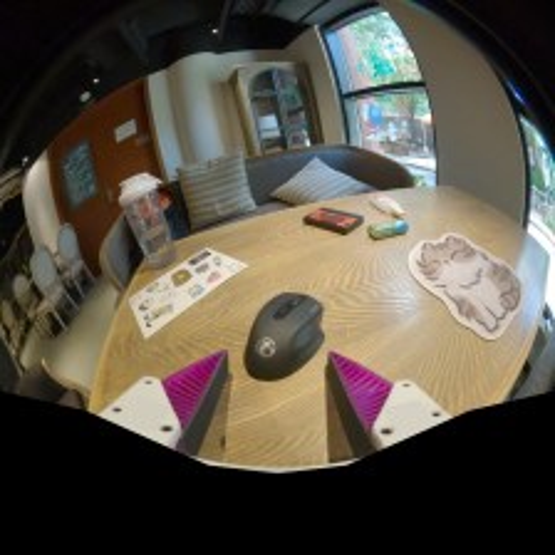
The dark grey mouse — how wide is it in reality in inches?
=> Approx. 2.8 inches.
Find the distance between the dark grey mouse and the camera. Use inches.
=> Approx. 8.4 inches.
